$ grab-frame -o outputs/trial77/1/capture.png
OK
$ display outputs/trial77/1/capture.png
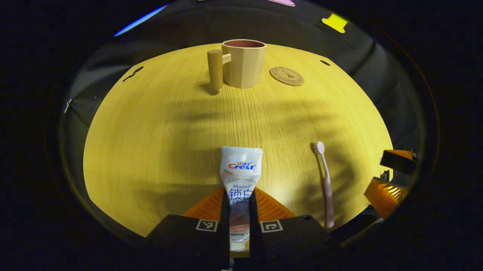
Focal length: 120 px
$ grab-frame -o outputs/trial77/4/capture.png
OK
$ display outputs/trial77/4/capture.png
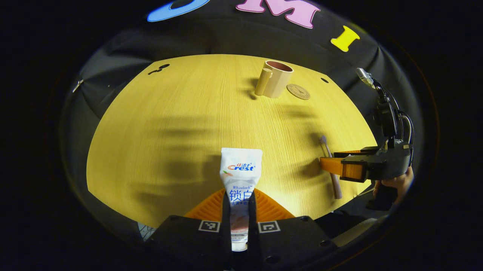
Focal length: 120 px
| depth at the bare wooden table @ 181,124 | 235 millimetres. |
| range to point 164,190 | 163 millimetres. |
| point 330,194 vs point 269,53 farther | Point 269,53. |
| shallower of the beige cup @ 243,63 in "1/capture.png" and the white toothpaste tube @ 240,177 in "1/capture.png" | The white toothpaste tube. |
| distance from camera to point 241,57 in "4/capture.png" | 465 millimetres. |
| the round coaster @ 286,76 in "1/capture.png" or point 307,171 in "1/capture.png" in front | Point 307,171 in "1/capture.png". |
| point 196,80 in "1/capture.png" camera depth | 231 millimetres. |
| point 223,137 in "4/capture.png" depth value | 234 millimetres. |
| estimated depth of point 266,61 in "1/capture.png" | 278 millimetres. |
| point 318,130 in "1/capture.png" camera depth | 191 millimetres. |
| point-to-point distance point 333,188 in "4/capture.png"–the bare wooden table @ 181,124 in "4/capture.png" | 390 millimetres. |
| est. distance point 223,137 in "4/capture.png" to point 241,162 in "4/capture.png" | 112 millimetres. |
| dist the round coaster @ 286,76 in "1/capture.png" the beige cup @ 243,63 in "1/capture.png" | 146 millimetres. |
